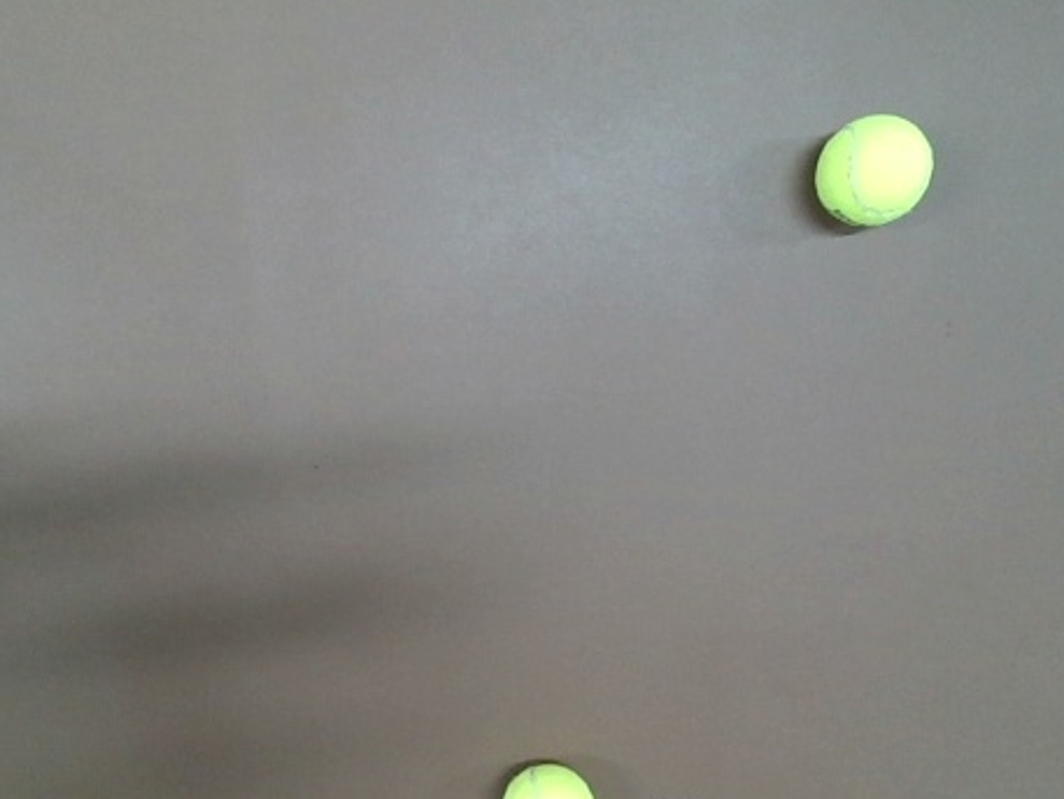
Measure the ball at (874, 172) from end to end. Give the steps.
Actual size ≈ 6.4 cm
Endpoints: (874, 115), (874, 224)
Size in the image = 224 - 115 = 109 px
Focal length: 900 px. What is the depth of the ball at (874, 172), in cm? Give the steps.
Distance = focal length · actual size / size in the image = 900 · 6.4 / 109 = 52.8 cm
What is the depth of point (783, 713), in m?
0.670
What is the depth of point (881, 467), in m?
0.630
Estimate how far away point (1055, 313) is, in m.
0.605
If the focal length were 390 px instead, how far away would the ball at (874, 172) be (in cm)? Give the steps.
Distance = focal length · actual size / size in the image = 390 · 6.4 / 109 = 22.9 cm
